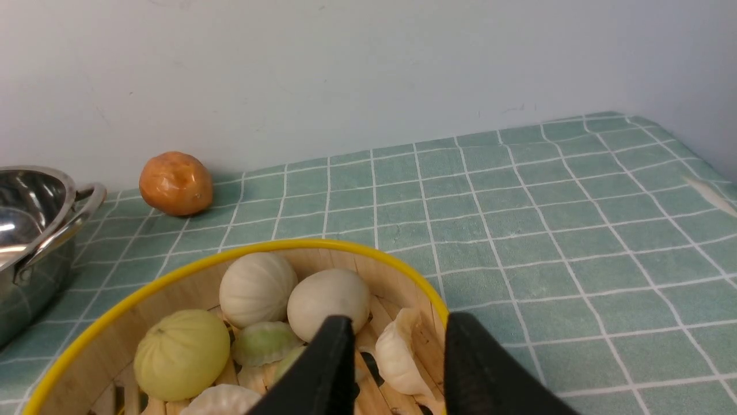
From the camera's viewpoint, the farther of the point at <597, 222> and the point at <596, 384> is the point at <597, 222>.
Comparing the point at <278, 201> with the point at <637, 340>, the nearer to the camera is the point at <637, 340>.
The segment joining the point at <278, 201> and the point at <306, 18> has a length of 18.1 centimetres.
